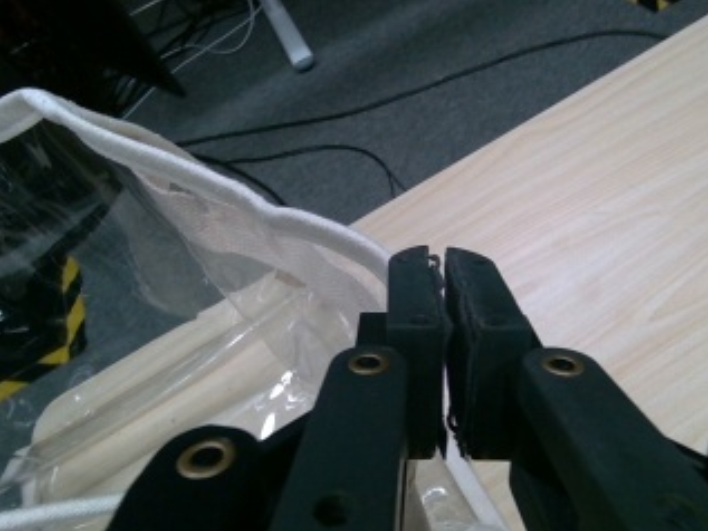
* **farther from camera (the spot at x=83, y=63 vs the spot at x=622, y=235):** The spot at x=83, y=63
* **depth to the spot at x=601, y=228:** 30 centimetres
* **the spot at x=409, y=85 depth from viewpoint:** 139 centimetres
